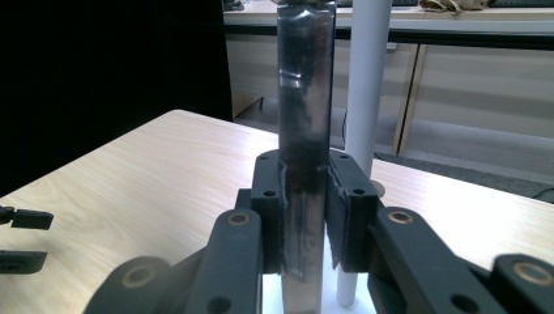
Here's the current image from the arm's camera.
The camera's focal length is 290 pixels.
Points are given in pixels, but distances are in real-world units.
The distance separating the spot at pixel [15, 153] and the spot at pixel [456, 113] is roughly 186.3cm.
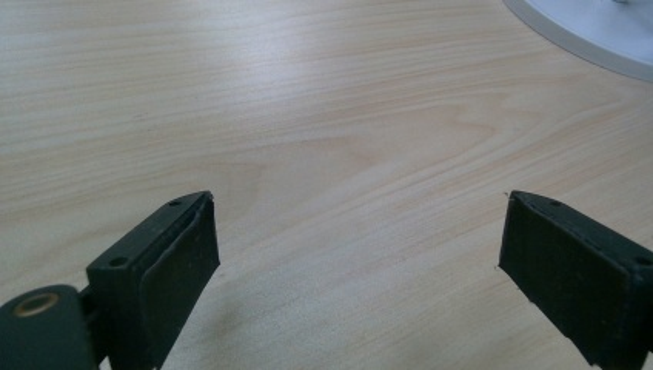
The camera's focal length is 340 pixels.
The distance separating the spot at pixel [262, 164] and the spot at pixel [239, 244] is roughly 4.1cm.
